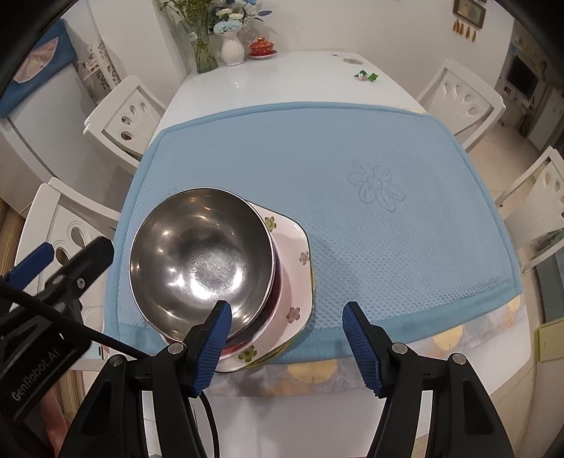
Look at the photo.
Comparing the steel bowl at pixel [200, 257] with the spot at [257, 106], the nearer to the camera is the steel bowl at pixel [200, 257].
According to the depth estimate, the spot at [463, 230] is 27.0 centimeters from the camera.
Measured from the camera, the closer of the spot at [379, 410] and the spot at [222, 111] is the spot at [379, 410].
